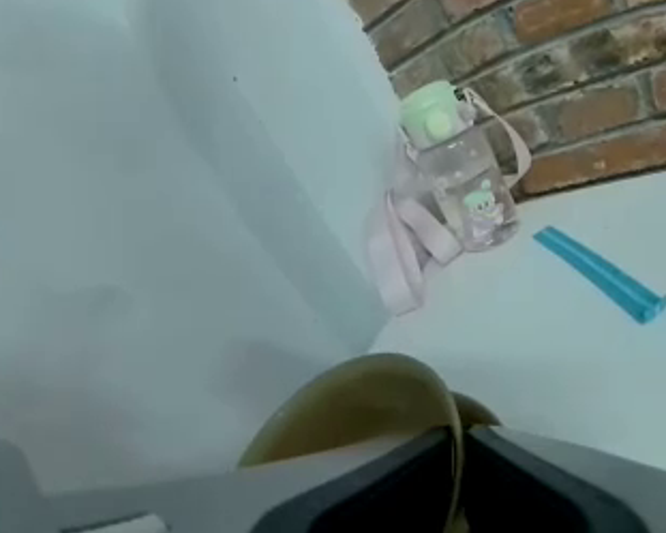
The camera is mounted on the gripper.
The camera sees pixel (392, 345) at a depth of 30 centimeters.
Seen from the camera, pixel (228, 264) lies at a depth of 29 centimeters.
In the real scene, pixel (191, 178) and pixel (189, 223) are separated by 4 centimeters, point to point.
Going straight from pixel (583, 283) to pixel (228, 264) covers 29 centimeters.
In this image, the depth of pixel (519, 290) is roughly 24 centimeters.
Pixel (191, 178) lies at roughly 28 centimeters from the camera.
